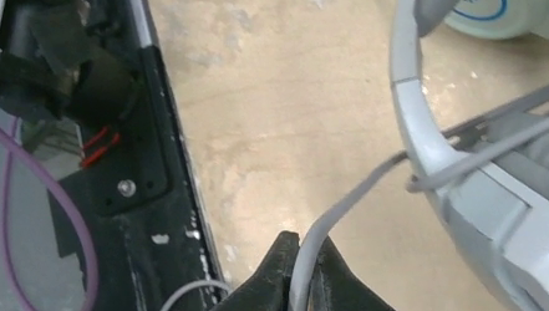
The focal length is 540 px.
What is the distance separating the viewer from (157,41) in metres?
0.482

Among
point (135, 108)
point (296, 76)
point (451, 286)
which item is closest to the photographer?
point (451, 286)

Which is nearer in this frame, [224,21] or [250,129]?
[250,129]

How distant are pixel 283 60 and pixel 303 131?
0.200ft

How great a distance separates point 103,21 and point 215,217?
0.199 meters

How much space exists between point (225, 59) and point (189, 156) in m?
0.084

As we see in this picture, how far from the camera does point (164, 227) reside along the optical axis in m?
0.428

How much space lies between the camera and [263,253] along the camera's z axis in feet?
1.301

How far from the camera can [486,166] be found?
16.8cm

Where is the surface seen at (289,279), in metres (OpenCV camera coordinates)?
(0.003, 0.024, 0.104)

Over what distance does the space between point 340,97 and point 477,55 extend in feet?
0.328

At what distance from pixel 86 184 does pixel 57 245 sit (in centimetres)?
5.7

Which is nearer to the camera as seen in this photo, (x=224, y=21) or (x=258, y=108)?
(x=258, y=108)

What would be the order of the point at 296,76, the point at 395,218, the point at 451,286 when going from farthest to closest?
the point at 296,76, the point at 395,218, the point at 451,286

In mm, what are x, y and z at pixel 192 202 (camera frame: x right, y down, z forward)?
(-63, 37, 426)

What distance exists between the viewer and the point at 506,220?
157 millimetres

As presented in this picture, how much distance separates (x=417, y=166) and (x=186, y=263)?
0.880 ft

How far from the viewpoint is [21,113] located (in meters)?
0.376

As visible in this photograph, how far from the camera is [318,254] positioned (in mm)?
119

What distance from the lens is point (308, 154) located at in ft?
1.313

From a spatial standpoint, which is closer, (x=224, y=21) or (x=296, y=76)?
(x=296, y=76)

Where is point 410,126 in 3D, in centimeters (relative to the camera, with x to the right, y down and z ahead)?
(4.7, -1.0, 18.5)

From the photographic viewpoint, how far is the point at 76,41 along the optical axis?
36.7 cm
